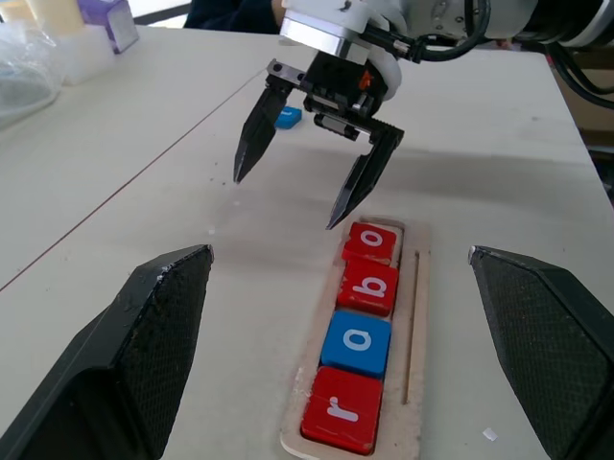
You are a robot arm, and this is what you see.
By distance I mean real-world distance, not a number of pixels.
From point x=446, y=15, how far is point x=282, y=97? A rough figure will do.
about 5 inches
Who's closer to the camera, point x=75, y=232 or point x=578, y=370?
point x=578, y=370
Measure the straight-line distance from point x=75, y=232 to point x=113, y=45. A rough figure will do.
about 16 inches
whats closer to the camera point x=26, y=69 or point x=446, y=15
point x=446, y=15
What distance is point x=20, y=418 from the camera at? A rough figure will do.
about 2 inches
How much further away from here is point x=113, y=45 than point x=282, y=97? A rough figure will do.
about 11 inches
